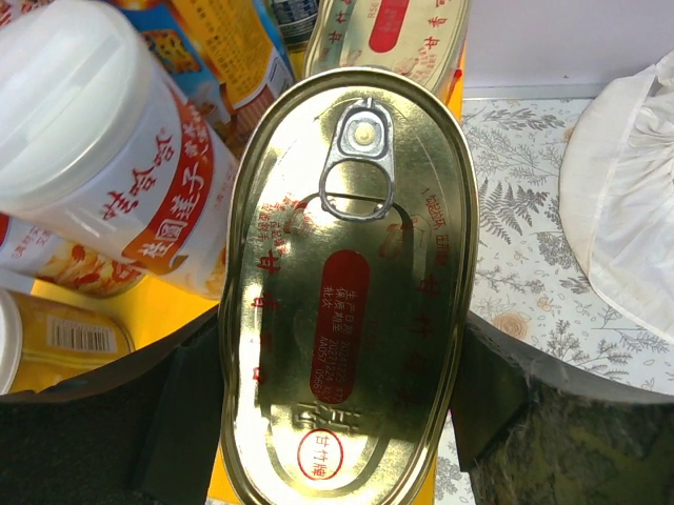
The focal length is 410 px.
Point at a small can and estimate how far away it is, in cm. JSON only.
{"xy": [413, 39], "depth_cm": 19.0}
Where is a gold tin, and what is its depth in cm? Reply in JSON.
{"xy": [354, 228], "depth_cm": 11.4}
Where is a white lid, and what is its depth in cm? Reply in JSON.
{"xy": [76, 65], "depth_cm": 10.9}
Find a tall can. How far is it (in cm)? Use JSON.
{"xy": [116, 163], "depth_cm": 11.1}
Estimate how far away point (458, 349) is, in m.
0.118
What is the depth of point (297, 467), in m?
0.119
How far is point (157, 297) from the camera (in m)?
0.221
